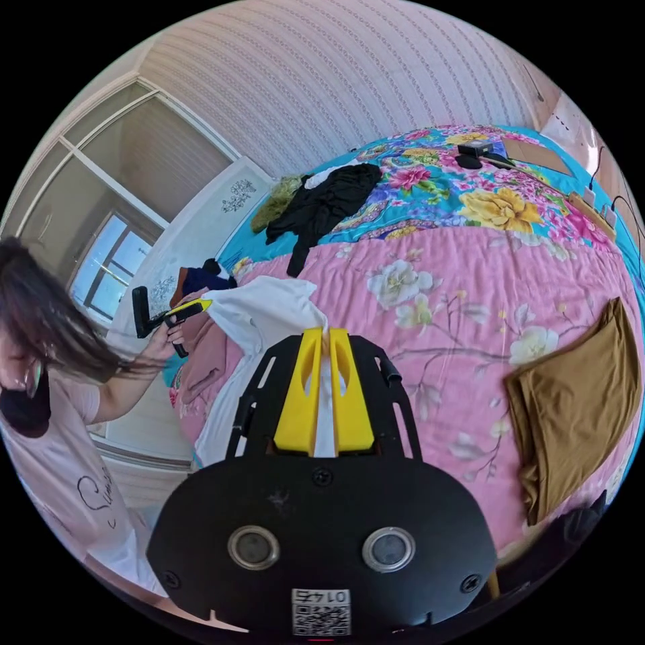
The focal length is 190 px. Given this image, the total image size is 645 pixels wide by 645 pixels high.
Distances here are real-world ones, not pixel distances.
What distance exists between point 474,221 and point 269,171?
5.523 feet

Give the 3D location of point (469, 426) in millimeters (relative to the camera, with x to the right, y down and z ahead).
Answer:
(181, 120, 175)

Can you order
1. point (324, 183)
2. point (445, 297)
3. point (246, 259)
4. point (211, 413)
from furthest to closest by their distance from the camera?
point (246, 259), point (324, 183), point (211, 413), point (445, 297)

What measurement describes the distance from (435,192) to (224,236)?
1.304 m

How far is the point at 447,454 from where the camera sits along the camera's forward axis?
17.5 cm

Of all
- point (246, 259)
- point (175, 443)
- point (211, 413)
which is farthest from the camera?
point (175, 443)

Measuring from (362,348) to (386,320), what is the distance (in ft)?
0.715

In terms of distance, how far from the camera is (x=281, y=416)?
2.63 inches

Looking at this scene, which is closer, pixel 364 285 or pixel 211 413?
pixel 364 285

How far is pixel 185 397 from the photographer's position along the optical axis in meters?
0.568

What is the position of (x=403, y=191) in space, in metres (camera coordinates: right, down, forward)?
(0.233, -0.404, 0.438)

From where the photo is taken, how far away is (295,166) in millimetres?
1147

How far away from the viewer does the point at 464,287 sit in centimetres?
24.3

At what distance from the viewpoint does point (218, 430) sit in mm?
418

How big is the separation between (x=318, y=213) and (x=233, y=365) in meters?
0.559

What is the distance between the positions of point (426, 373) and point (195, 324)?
0.749 meters

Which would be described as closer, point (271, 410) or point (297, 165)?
point (271, 410)

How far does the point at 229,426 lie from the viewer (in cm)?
40.5

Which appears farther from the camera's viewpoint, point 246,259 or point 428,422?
point 246,259

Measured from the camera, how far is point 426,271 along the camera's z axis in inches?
11.40

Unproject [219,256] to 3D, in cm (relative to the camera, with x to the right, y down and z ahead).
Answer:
(-73.9, -51.7, 115.3)

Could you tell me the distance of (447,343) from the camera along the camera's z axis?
0.756 ft

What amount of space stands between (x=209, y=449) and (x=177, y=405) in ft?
1.294
